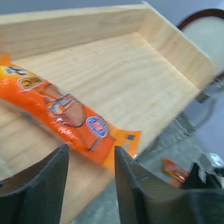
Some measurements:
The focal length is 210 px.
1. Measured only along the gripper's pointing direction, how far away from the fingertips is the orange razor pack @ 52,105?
Close to 6.0 cm.
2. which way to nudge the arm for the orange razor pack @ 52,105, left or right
Left!
